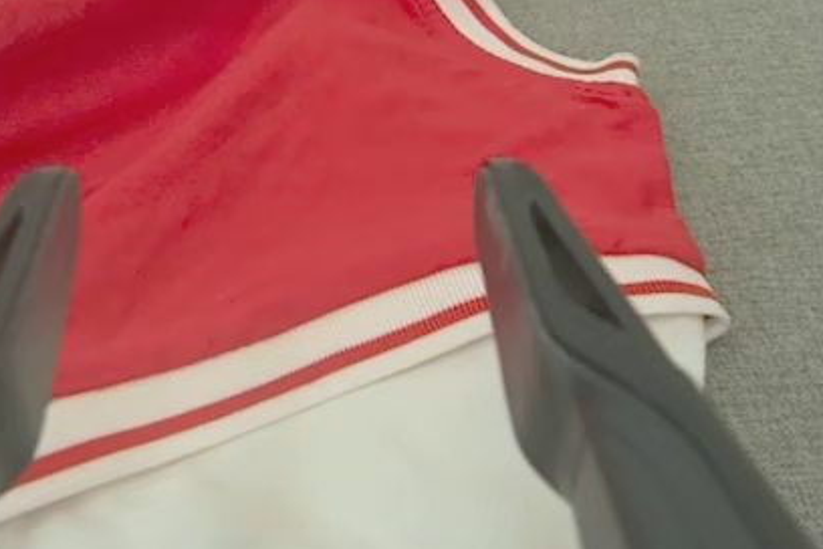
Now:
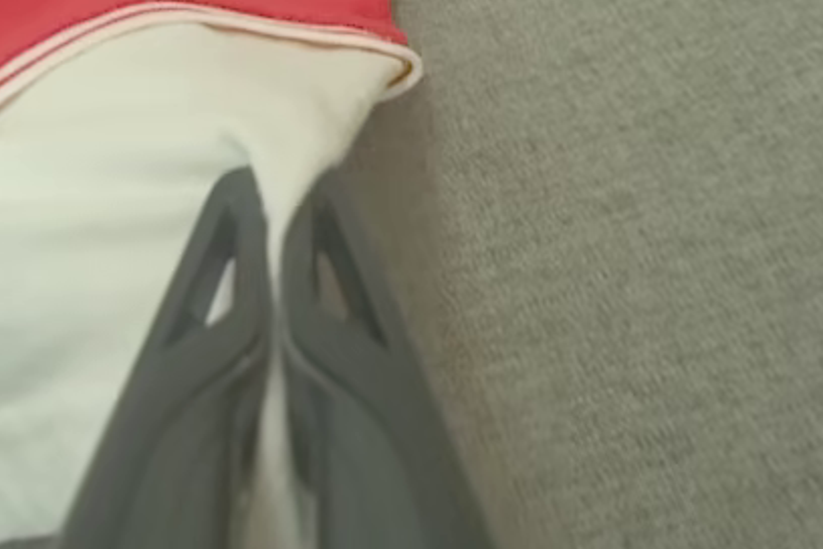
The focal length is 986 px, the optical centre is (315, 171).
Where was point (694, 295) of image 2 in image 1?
out of view
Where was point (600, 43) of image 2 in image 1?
out of view
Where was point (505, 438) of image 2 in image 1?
out of view
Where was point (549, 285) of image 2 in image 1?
out of view
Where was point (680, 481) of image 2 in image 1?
out of view
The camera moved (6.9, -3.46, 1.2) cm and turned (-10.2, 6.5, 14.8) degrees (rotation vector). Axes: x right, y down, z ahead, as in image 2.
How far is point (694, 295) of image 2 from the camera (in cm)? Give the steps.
Same point in image 1: out of view, so can't triangulate
Estimated depth ≈ 16.6 cm
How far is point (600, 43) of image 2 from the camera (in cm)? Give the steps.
Same point in image 1: out of view, so can't triangulate
Estimated depth ≈ 20.5 cm
